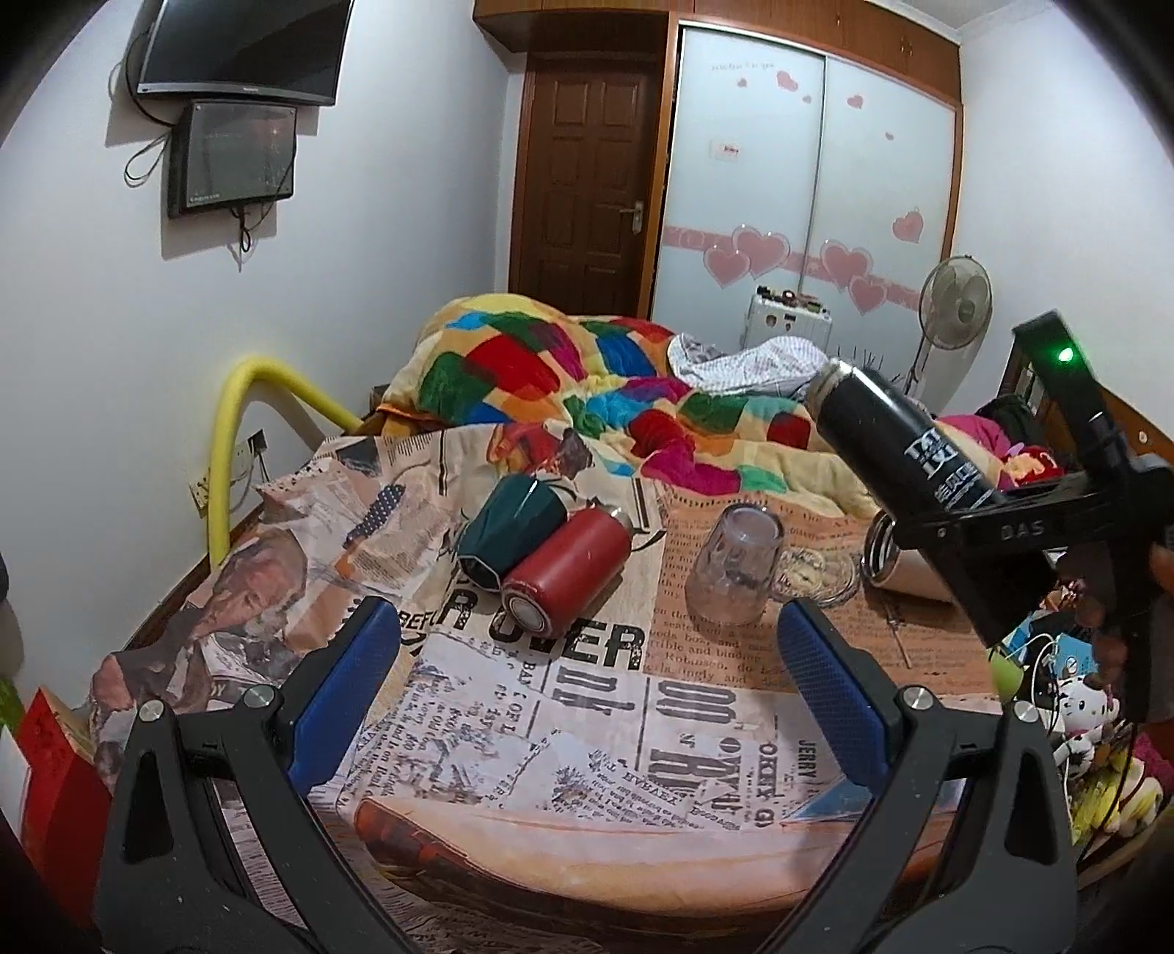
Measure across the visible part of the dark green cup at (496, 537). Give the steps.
Actual span ≈ 10.1 cm
Edges: (464, 572), (548, 484)
Span in the image = √((548 − 464)² + (572 − 484)²) = 122 px
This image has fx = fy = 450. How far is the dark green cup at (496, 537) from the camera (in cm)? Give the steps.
Depth = focal length × actual span ÷ span in the image = 450 × 10.1 ÷ 122 = 37.3 cm
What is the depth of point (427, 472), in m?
0.678
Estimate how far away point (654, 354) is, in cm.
108.4
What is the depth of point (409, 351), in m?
1.931
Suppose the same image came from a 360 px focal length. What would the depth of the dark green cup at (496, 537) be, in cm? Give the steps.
Depth = focal length × actual span ÷ span in the image = 360 × 10.1 ÷ 122 = 29.8 cm
